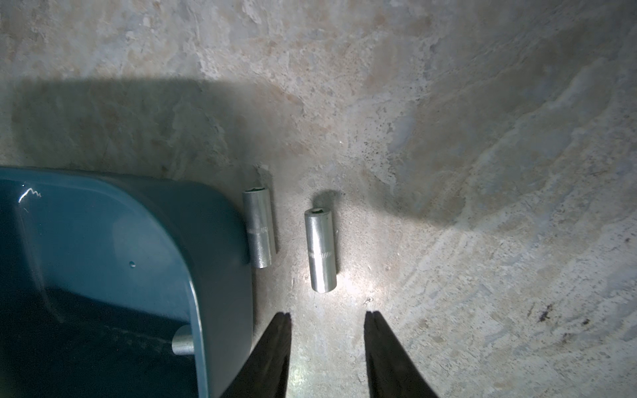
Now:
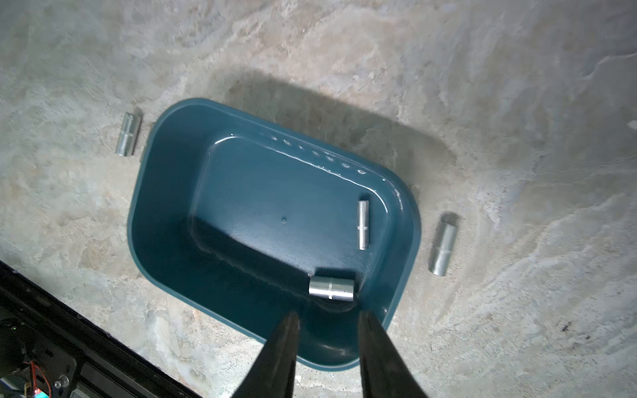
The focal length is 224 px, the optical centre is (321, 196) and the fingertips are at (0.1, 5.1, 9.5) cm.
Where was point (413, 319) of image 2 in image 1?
[322, 347]
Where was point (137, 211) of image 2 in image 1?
out of view
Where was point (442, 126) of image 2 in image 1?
[266, 60]
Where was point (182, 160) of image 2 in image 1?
out of view
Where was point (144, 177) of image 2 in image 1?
out of view
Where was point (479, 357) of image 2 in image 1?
[426, 379]
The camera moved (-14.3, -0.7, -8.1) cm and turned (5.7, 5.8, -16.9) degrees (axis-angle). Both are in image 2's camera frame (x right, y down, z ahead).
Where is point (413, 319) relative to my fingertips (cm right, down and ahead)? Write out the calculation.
Same point in image 1: (322, 347)
Lens distortion: small
Without the rotation = (322, 347) rotated by (-5.7, -5.8, 16.9) degrees = (247, 374)
Parallax in x = 247 − 413 = -166 px
Pixels from centre = 247 − 321 = -74 px
Depth = (focal length × move right − pixels from centre × move ahead) / parallax = (224 × (-14.3) − (-74) × (-8.1)) / (-166) = (-3203.2 − 599.4) / (-166) = -3802.6 / (-166) = 22.9 cm
Right of the camera ≈ 9.3 cm
Down from the camera ≈ 11.7 cm
From the fingertips = (right, down, depth) − fingertips = (9.3, 11.7, 22.9) − (0.1, 5.1, 9.5) = (9.2, 6.6, 13.4) cm
Would closing now pinch that exact spot? no
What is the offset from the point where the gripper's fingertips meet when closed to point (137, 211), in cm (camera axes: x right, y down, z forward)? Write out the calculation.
Same point in image 1: out of view, so can't triangulate
Estimated depth ≈ 21.1 cm
Right of the camera ≈ -17.5 cm
Down from the camera ≈ 1.3 cm
From the fingertips = (right, down, depth) − fingertips = (-17.5, 1.3, 21.1) − (0.1, 5.1, 9.5) = (-17.6, -3.8, 11.6) cm
Would closing now pinch that exact spot? no
